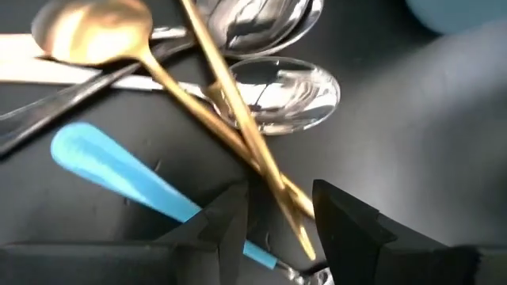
Working up from the photo's lower edge, would the light-blue handle near (87,153) be met sooner than the gold spoon near (90,32)?
Yes.

Which has fewer pixel columns between it and the image's right edge: the polished silver metal spoon near (289,90) or the gold spoon near (90,32)?
The polished silver metal spoon.

Which side of the gold spoon near (90,32), left or right from the camera's view, is farther from the polished silver metal spoon near (289,90) for a hand to reach in?
Left.

